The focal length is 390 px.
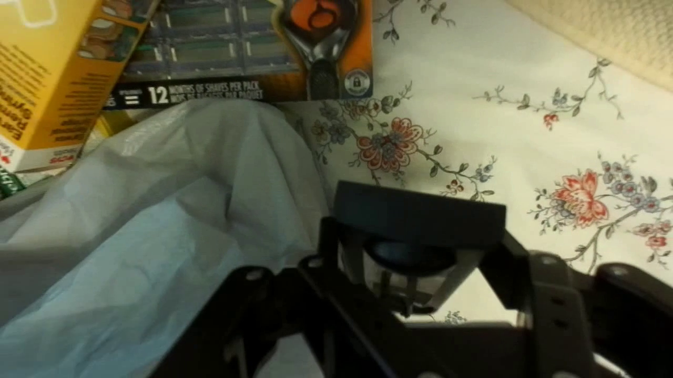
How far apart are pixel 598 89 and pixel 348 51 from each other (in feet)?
0.46

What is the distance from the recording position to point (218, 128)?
211 millimetres

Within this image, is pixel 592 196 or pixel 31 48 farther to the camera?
pixel 592 196

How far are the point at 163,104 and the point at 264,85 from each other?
0.209 ft

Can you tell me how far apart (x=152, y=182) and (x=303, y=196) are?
3.29 inches

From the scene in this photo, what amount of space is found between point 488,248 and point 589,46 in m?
0.14

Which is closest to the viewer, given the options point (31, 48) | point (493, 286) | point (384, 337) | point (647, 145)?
point (384, 337)

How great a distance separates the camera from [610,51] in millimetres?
205

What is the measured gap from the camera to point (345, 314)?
9.0 cm

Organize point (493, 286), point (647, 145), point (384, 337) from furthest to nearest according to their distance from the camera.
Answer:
point (647, 145) > point (493, 286) > point (384, 337)

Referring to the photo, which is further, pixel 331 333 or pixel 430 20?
pixel 430 20

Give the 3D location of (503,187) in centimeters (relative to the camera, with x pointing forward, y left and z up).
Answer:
(23.7, -10.1, 0.3)

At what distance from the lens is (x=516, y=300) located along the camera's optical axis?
132 mm

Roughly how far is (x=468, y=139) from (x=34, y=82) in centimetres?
23.2

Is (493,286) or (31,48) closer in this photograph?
(493,286)

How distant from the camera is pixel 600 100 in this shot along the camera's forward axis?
214 mm

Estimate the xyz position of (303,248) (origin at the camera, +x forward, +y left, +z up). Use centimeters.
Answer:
(19.3, 1.8, -2.8)

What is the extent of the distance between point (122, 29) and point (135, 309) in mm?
145

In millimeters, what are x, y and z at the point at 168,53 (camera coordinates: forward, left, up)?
(223, 99, 80)

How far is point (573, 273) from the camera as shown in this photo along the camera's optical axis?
125 mm

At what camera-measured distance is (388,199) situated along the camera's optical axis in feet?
0.45

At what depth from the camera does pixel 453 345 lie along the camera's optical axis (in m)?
0.09

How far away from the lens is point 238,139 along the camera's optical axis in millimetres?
211
